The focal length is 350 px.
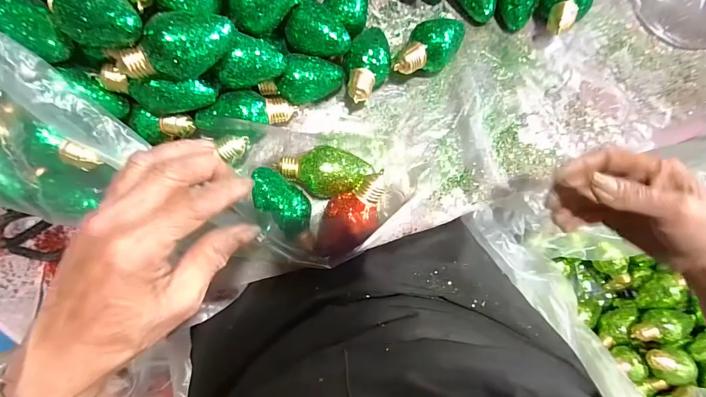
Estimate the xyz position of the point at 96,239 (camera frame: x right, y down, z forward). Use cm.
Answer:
(-11.5, 1.8, 15.7)

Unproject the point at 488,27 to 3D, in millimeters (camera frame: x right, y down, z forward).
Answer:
(165, -208, 424)

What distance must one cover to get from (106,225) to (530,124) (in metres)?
0.404

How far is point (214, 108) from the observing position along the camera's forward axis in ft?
1.166

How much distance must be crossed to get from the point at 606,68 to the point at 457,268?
0.304 meters

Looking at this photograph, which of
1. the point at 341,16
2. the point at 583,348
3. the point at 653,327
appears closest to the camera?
the point at 341,16

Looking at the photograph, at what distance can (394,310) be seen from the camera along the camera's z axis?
278mm

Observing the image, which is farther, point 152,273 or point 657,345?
point 657,345

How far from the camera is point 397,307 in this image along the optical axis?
0.282 meters

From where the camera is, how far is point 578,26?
1.387 feet

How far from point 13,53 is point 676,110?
0.646m

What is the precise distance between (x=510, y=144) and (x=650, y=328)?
0.400 metres

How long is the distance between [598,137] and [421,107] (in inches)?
7.87

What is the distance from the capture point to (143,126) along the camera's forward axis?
1.165 ft

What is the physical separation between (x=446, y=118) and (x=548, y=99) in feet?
0.399

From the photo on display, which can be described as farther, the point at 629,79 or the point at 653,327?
the point at 653,327

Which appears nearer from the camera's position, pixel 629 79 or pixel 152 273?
pixel 152 273

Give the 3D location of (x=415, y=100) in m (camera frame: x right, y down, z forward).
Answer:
(0.072, -0.114, 0.405)

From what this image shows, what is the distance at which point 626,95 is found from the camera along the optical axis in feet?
1.322

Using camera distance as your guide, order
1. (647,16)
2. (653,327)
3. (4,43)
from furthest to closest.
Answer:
(653,327) > (647,16) > (4,43)

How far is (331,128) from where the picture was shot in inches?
15.77

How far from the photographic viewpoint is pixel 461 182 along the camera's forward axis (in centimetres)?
38.2

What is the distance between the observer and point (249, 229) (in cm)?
20.7
